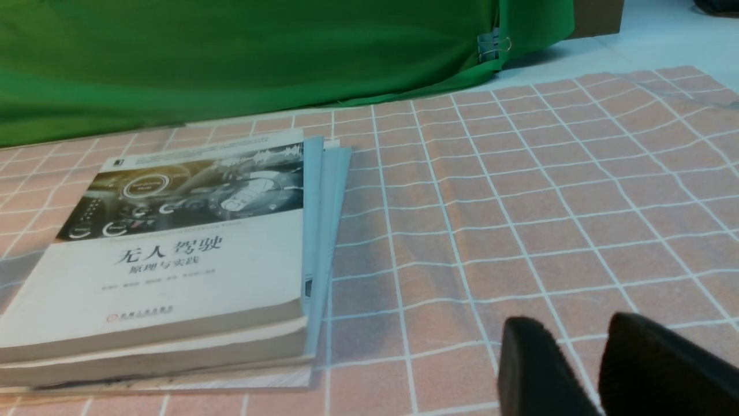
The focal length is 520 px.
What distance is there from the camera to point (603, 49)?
0.575 m

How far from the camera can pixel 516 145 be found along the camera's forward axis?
0.459 metres

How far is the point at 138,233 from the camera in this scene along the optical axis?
374mm

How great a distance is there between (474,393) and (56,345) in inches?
9.13

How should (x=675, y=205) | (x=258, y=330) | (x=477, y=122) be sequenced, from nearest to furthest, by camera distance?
1. (x=258, y=330)
2. (x=675, y=205)
3. (x=477, y=122)

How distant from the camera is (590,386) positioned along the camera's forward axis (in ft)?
0.873

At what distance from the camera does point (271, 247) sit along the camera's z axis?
0.339 meters

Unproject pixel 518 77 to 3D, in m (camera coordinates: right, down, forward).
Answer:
(0.146, -0.148, 0.554)

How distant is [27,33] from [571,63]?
580 millimetres

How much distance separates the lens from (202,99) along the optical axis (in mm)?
592

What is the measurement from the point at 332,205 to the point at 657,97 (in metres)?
0.308

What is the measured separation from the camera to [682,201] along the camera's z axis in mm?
369

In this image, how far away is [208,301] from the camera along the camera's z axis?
305 mm

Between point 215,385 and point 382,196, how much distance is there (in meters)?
0.198

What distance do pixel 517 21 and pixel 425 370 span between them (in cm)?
39.9

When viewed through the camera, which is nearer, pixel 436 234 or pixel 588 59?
pixel 436 234

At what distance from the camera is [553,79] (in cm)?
53.6

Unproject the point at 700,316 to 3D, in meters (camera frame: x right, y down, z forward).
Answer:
(0.177, 0.055, 0.291)

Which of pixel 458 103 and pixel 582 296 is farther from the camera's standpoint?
pixel 458 103

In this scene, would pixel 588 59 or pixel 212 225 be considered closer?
pixel 212 225

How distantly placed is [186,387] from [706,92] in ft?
1.574

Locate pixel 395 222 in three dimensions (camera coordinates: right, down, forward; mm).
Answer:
(12, 4, 399)

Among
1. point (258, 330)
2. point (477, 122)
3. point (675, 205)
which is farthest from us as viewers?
point (477, 122)
